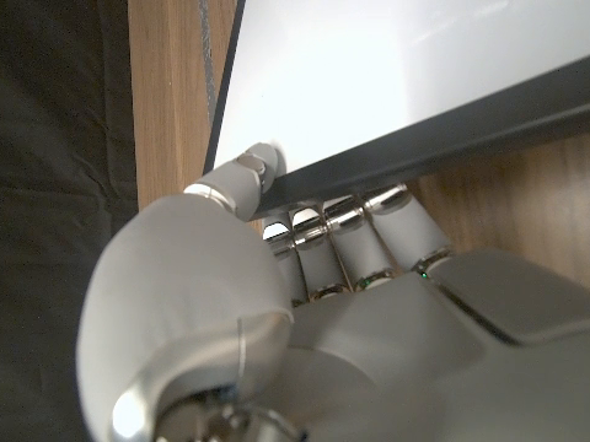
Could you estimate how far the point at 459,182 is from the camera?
Around 7 in.
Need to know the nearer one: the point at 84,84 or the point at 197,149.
The point at 197,149.
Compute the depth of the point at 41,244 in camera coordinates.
Around 15 in.
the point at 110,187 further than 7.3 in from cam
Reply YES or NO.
YES.
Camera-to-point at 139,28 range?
Around 19 in.
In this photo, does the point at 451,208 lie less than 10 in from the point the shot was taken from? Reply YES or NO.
YES.
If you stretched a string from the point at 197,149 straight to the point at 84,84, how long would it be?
Around 11 in.
